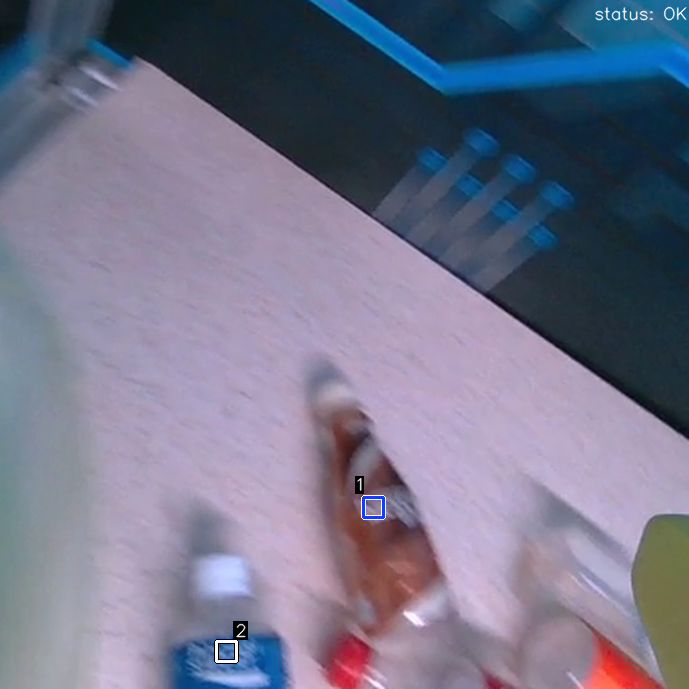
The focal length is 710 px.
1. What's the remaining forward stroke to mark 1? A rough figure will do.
around 256 mm
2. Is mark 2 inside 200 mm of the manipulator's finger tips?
no
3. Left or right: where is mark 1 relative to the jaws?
right
